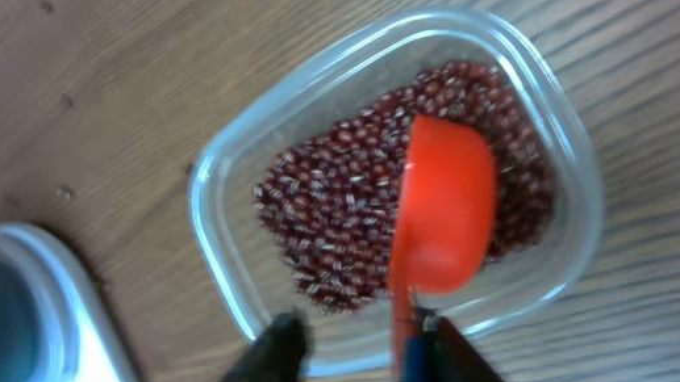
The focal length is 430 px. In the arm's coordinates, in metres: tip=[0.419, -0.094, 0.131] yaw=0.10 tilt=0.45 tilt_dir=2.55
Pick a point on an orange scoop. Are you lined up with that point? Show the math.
Orange scoop: at (449, 193)
Going straight down, the gripper lands at: (464, 211)
Error right in the image ≈ 0.009 m, ignoring height (the point only appears left of the landing spot because of the viewpoint)
Error up in the image ≈ 0.025 m
Image right, in the arm's axes = (cos(yaw), sin(yaw)) = (cos(0.10), sin(0.10)) = (0.995, 0.100)
Image up, in the arm's axes = (-sin(yaw), cos(yaw)) = (-0.100, 0.995)
Move = error right × image right + error up × image up = 0.009 × (0.995, 0.100) + 0.025 × (-0.100, 0.995) = (0.006, 0.026) m
Target = tip + move = (0.419, -0.094) + (0.006, 0.026) = (0.425, -0.068) m
Length of the move = √(0.006² + 0.026²) = 0.027 m
Lined up (within 0.02 m)? 0.027 ≥ 0.02, so no
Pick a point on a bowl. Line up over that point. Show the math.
Bowl: at (370, 63)
Going straight down, the gripper lands at: (464, 211)
Error right in the image ≈ -0.027 m
Error up in the image ≈ 0.069 m
Image right, in the arm's axes = (cos(yaw), sin(yaw)) = (cos(0.10), sin(0.10)) = (0.995, 0.100)
Image up, in the arm's axes = (-sin(yaw), cos(yaw)) = (-0.100, 0.995)
Move = error right × image right + error up × image up = -0.027 × (0.995, 0.100) + 0.069 × (-0.100, 0.995) = (-0.034, 0.066) m
Target = tip + move = (0.419, -0.094) + (-0.034, 0.066) = (0.385, -0.028) m
Length of the move = √((-0.034)² + 0.066²) = 0.074 m
Already lined up (within 0.02 m)? 0.074 ≥ 0.02, so no
